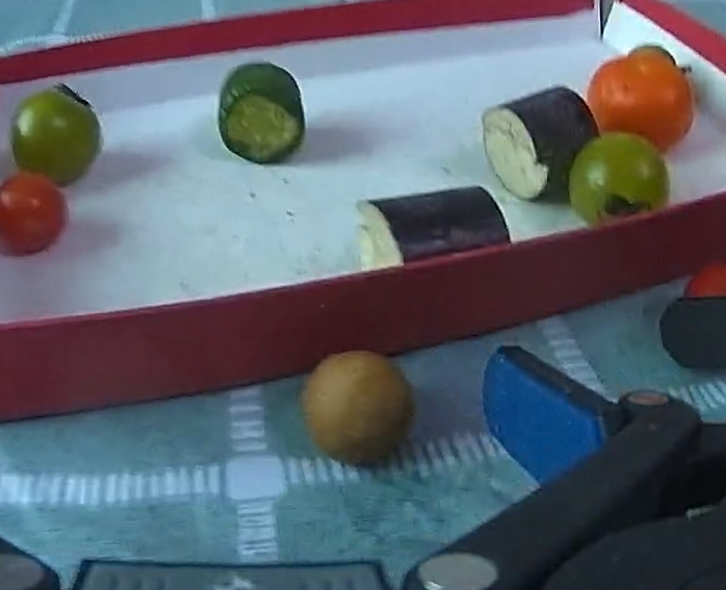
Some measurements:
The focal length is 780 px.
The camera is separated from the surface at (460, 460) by 18.3 centimeters.
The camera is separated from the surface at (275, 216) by 26.0 centimeters.
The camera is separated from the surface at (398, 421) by 17.9 centimeters.
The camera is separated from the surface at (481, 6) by 36.3 centimeters.
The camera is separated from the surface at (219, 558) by 16.0 centimeters.
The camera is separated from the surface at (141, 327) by 17.5 centimeters.
